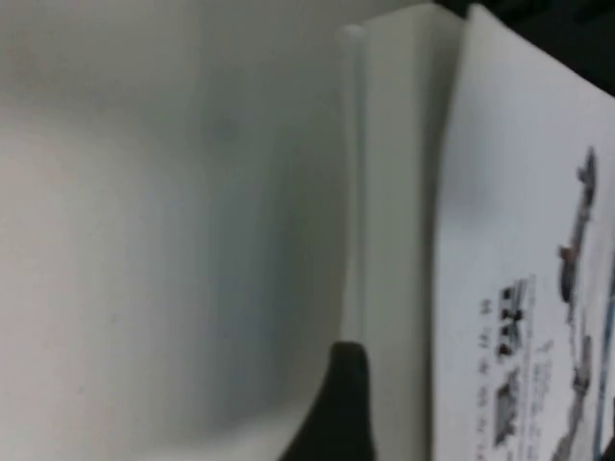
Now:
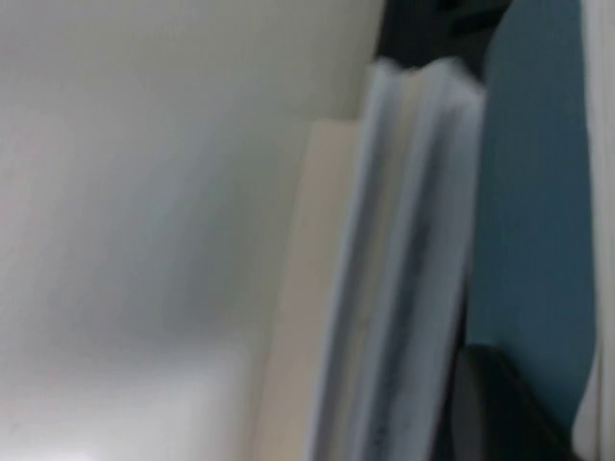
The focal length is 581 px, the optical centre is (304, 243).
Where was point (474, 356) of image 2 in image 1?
on the gripper
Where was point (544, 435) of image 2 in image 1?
on the gripper
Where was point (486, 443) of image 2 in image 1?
on the gripper
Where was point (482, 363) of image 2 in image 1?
on the gripper
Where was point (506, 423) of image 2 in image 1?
on the gripper
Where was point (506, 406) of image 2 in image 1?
on the gripper
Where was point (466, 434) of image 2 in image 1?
on the gripper
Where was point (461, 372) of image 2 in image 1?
on the gripper
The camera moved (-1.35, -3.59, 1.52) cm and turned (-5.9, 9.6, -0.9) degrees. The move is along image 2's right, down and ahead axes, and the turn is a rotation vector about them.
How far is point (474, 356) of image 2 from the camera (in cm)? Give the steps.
Match in image 1: it moves with the camera, so can't triangulate
Depth by eye: about 10.4 cm
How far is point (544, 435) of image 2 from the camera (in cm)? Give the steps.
Match in image 1: it moves with the camera, so can't triangulate
Depth by eye: about 7.9 cm
